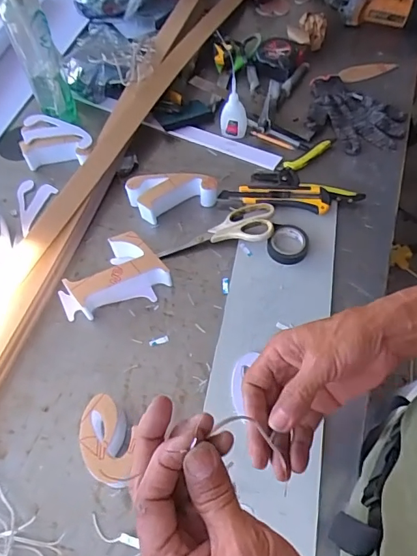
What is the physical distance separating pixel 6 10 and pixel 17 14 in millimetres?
16

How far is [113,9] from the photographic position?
3.168ft

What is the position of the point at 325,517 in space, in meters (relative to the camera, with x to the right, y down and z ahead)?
(0.131, 0.269, 0.524)

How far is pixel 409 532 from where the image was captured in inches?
11.53

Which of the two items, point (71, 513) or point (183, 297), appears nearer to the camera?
point (71, 513)

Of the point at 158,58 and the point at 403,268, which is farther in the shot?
the point at 403,268

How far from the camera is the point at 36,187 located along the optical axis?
2.466 ft

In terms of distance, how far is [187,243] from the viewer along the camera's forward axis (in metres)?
0.668

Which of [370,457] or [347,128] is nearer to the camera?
[370,457]

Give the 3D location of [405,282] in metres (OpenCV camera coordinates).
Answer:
(0.622, 0.015, 1.447)

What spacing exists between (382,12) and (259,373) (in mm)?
863

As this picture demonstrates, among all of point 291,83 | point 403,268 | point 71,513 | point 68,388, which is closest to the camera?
point 71,513

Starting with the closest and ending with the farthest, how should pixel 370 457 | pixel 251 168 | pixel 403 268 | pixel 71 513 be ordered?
pixel 370 457 < pixel 71 513 < pixel 251 168 < pixel 403 268

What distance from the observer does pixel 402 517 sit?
30.4 cm

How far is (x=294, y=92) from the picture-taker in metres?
0.824

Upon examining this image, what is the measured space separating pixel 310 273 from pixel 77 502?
40.5 centimetres

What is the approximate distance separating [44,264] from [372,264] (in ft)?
1.525

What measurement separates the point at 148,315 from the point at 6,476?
250 mm

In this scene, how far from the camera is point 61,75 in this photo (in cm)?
78.4

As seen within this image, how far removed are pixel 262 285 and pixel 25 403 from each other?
34.3cm

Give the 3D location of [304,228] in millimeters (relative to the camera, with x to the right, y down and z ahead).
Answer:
(143, -74, 673)

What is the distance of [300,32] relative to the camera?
33.68 inches

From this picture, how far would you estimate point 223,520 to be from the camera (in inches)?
9.72
